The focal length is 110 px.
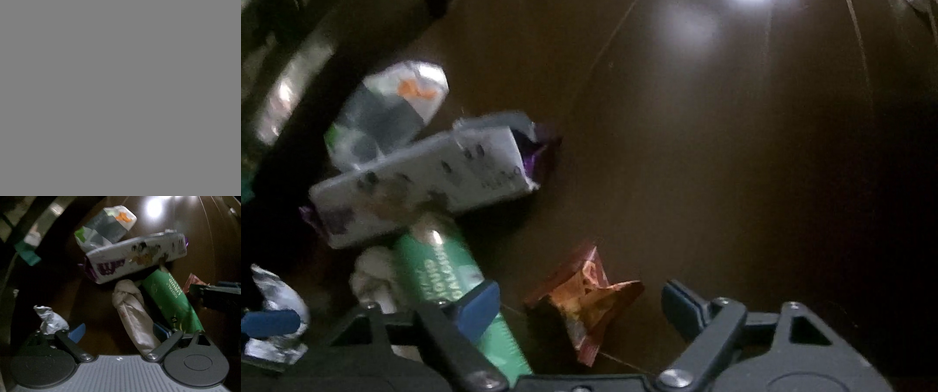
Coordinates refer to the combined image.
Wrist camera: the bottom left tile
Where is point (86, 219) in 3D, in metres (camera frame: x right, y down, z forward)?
(-0.074, -0.171, 0.203)

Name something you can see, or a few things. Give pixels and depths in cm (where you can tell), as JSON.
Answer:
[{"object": "grey-white bag", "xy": [105, 225], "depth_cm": 16.2}, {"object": "green packet", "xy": [170, 301], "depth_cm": 14.4}, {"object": "red-orange wrapper", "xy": [192, 282]}, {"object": "twisted white napkin", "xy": [132, 310], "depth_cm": 13.5}]

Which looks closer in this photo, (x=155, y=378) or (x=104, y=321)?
(x=155, y=378)

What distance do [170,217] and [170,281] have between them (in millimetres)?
202

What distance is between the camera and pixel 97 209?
8.18 inches

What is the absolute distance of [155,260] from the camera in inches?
5.74

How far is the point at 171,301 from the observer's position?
14.3 cm

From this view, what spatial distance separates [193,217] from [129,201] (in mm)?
198

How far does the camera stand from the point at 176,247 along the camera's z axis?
141 mm

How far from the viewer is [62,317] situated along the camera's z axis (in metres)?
0.178

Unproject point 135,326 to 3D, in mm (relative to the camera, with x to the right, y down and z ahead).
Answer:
(20, 37, 132)

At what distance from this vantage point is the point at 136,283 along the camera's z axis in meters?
0.188

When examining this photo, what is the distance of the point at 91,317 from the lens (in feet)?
0.589

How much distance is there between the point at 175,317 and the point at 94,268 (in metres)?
0.127

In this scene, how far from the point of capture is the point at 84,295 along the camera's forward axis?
0.183 metres

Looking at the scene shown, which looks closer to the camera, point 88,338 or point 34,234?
point 34,234

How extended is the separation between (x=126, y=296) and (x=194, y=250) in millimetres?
206

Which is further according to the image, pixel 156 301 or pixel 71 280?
pixel 71 280
